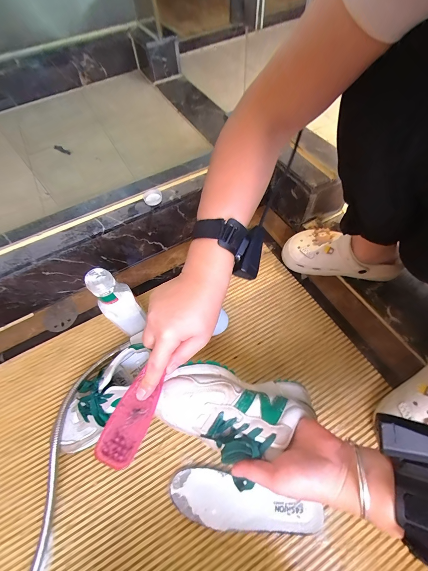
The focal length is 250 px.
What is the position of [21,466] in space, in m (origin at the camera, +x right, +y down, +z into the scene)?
(-0.335, 0.314, 0.434)

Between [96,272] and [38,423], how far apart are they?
319mm

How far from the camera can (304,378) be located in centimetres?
48.5

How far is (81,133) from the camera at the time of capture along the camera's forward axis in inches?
36.55

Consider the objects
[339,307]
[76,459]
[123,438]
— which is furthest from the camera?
[339,307]

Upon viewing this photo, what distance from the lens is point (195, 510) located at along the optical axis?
390 millimetres

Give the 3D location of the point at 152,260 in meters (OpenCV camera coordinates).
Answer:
(-0.162, -0.067, 0.662)

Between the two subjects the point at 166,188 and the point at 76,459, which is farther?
the point at 166,188

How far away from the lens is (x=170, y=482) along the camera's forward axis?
41.5 centimetres

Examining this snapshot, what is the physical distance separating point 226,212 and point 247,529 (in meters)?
0.462

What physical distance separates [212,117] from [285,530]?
123.5 centimetres

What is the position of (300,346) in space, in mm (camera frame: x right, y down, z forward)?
(179, 126, 517)

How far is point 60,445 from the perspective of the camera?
1.343ft

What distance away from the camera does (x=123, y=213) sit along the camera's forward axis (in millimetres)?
540

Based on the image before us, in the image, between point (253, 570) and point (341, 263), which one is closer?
point (253, 570)

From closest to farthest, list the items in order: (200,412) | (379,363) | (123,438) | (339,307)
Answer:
(123,438) → (200,412) → (379,363) → (339,307)

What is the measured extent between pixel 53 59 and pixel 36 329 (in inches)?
34.85

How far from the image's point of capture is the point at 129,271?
642mm

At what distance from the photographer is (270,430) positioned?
0.287 m

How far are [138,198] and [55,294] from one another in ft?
0.977

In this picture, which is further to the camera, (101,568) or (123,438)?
(101,568)

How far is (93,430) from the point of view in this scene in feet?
1.352

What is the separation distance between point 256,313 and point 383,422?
1.093 ft
